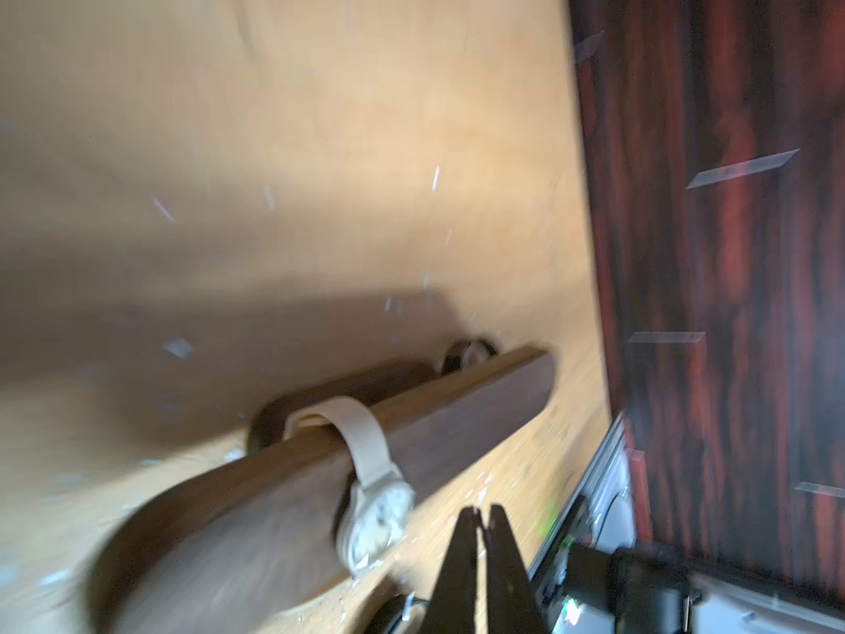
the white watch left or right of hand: left
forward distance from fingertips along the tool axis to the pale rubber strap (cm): 4.4
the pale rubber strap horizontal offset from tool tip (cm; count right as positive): -5.1
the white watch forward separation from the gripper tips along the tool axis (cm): 2.3
